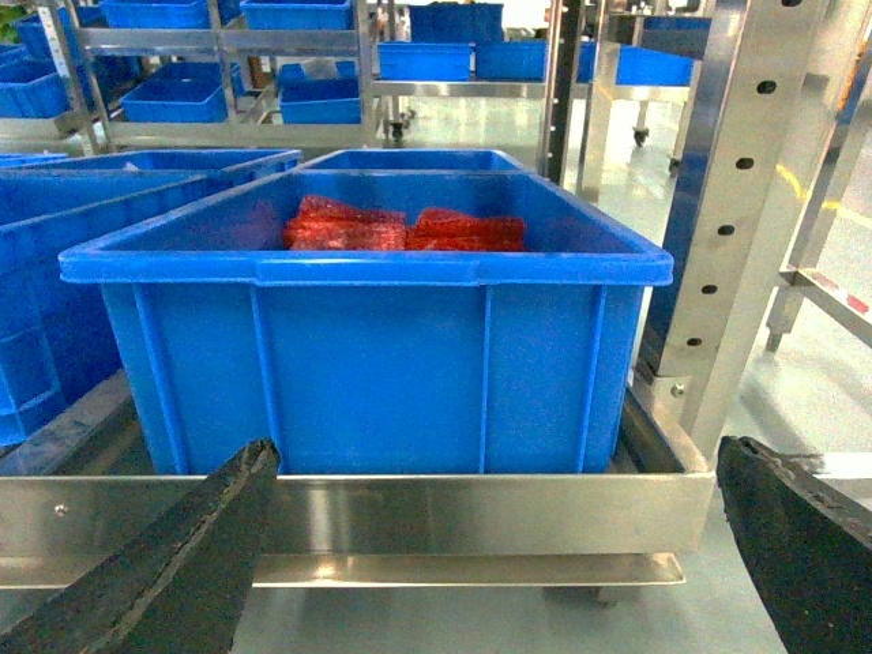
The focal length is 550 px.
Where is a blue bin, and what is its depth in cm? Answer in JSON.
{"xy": [376, 361], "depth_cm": 33.0}
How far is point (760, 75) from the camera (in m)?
0.346
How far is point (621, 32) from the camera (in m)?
0.888
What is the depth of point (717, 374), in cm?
50.8
